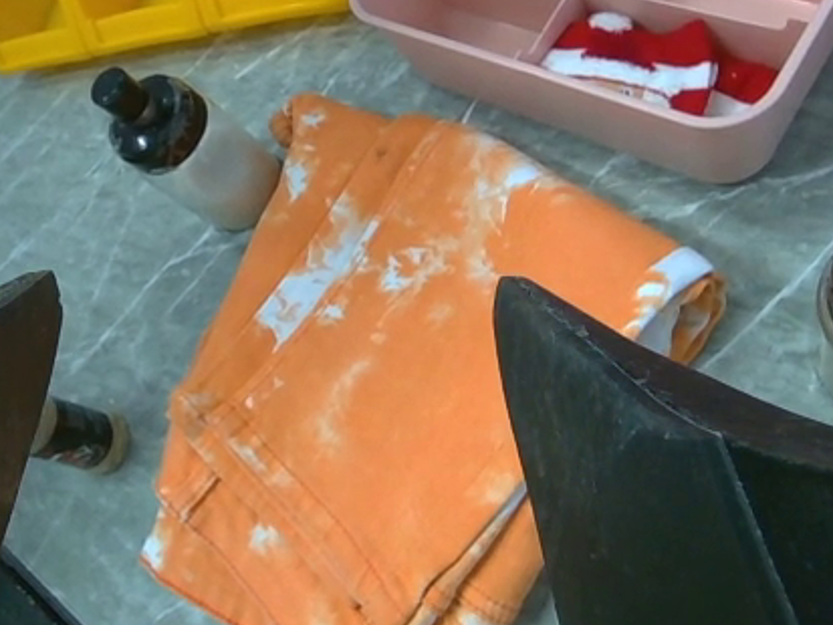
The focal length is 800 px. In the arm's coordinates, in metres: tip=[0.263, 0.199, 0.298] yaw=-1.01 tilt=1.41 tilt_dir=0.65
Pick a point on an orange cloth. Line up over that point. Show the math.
Orange cloth: at (345, 517)
Going straight down, the gripper lands at: (598, 498)
Error right in the picture ≈ -0.114 m
Error up in the picture ≈ -0.004 m
Picture right, in the arm's axes = (cos(yaw), sin(yaw)) = (cos(-1.01), sin(-1.01)) = (0.532, -0.847)
Picture up, in the arm's axes = (-sin(yaw), cos(yaw)) = (0.847, 0.532)
Move = error right · picture right + error up · picture up = -0.114 · (0.532, -0.847) + (-0.004) · (0.847, 0.532) = (-0.064, 0.094) m
Target = tip + move = (0.263, 0.199) + (-0.064, 0.094) = (0.199, 0.293) m
Length of the move = √((-0.064)² + 0.094²) = 0.114 m
Already lined up (within 0.02 m)? 0.114 ≥ 0.02, so no
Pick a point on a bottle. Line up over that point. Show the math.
Bottle: at (170, 134)
Going straight down, the gripper lands at: (598, 498)
Error right in the picture ≈ -0.182 m
Error up in the picture ≈ 0.197 m
Picture right, in the arm's axes = (cos(yaw), sin(yaw)) = (cos(-1.01), sin(-1.01)) = (0.532, -0.847)
Picture up, in the arm's axes = (-sin(yaw), cos(yaw)) = (0.847, 0.532)
Move = error right · picture right + error up · picture up = -0.182 · (0.532, -0.847) + 0.197 · (0.847, 0.532) = (0.070, 0.259) m
Target = tip + move = (0.263, 0.199) + (0.070, 0.259) = (0.333, 0.458) m
Length of the move = √(0.070² + 0.259²) = 0.268 m
Already lined up (within 0.02 m)? 0.268 ≥ 0.02, so no
